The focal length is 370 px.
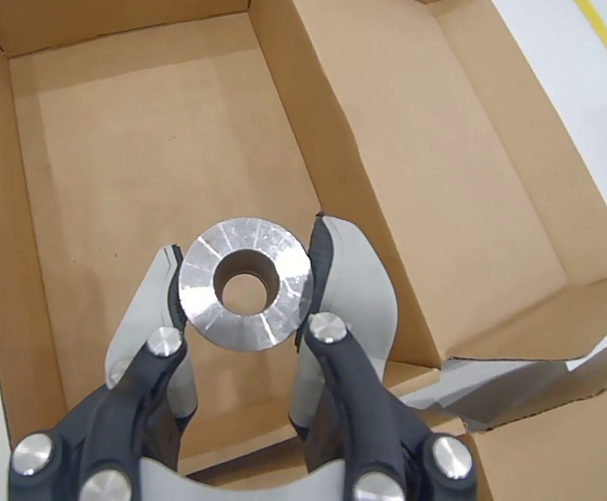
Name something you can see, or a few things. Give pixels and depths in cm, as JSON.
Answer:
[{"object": "open cardboard box", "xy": [127, 125], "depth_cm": 25.9}]

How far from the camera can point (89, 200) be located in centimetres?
24.0

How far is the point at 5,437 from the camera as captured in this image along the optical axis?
0.150 metres

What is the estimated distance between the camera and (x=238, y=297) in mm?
246

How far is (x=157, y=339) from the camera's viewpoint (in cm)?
8.5

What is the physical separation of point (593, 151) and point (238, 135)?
1343 mm

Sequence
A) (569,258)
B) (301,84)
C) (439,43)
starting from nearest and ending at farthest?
(301,84) < (569,258) < (439,43)

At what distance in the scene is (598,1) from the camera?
144.2cm

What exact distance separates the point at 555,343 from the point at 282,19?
263mm

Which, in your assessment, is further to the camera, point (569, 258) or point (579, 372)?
point (569, 258)

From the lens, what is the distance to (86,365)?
0.215 meters

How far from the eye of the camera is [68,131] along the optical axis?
249 mm

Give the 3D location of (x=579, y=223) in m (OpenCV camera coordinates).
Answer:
(0.239, -0.023, 0.335)

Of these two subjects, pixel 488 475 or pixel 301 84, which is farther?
pixel 301 84

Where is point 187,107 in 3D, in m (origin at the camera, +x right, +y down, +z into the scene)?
(-0.092, -0.111, 0.273)

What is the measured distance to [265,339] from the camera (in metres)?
0.107

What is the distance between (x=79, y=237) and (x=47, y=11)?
16.8 cm

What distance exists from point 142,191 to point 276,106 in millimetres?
124
